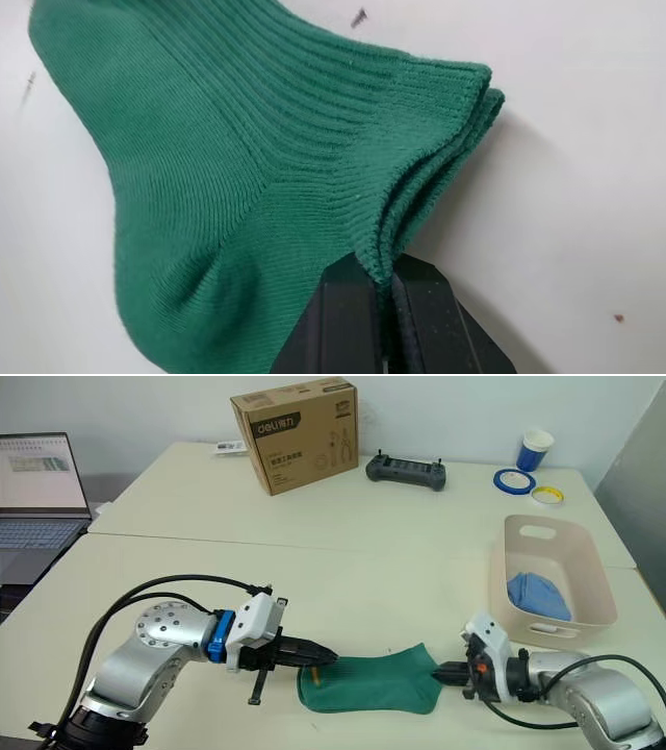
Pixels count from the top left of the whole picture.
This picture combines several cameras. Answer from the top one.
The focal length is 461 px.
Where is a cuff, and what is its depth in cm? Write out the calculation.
Position in the image: (431, 116)
Endpoints: (350, 239), (464, 65)
Span in the image = √((464 − 350)² + (239 − 65)²) = 208 px
Actual span ≈ 4.2 cm
Distance = focal length × actual span / span in the image = 461 × 4.2 / 208 = 9.3 cm
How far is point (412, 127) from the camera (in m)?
0.095
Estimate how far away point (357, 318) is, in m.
0.069
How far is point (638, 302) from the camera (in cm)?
8.7
